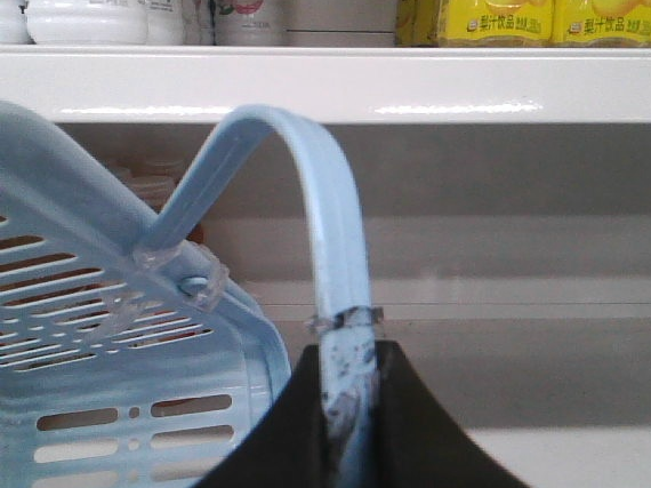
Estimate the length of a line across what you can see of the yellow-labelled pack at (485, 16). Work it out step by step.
Physical size ≈ 6.3 cm
Opposite edges: (439, 16), (552, 16)
Size in pixels = 552 − 439 = 113 px
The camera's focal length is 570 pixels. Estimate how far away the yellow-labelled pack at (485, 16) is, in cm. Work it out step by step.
Depth = focal length × physical size ÷ size in pixels = 570 × 6.3 ÷ 113 = 31.8 cm
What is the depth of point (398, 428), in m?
0.088
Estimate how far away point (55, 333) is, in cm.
25.8
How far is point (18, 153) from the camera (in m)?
0.135
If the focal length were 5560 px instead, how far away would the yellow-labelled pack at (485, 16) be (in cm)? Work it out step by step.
Depth = focal length × physical size ÷ size in pixels = 5560 × 6.3 ÷ 113 = 310.0 cm
